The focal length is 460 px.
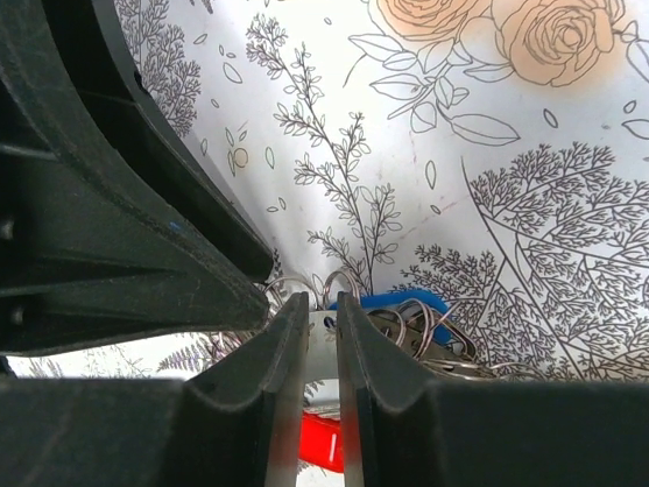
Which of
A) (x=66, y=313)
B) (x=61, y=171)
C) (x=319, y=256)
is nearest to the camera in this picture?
(x=61, y=171)

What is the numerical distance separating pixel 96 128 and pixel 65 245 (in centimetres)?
3.5

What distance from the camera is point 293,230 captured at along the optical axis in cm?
17.6

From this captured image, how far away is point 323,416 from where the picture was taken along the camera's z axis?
18.4cm

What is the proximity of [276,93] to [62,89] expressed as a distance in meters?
0.082

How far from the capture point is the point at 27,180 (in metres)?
0.112

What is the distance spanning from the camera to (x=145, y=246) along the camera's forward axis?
0.425 feet

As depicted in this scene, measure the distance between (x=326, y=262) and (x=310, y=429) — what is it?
0.069 m

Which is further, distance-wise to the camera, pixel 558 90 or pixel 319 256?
pixel 319 256

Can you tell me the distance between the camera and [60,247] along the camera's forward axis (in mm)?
125

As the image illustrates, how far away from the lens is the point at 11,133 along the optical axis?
10.1cm

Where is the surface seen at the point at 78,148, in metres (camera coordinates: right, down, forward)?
(-0.055, -0.021, 0.102)

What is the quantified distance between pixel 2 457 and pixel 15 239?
108 mm

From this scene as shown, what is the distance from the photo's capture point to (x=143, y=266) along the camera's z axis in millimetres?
134

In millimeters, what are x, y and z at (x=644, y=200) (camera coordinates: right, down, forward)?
(85, -11, 120)

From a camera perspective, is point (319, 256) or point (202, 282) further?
point (319, 256)

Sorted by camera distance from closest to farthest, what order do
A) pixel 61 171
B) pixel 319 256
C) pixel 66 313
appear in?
1. pixel 61 171
2. pixel 66 313
3. pixel 319 256

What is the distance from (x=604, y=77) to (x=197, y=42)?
144mm

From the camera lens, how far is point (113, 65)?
0.425 feet

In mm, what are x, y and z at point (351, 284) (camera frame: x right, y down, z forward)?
(10, 15, 167)

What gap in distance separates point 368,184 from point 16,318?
115 millimetres

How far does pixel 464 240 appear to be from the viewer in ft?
0.476
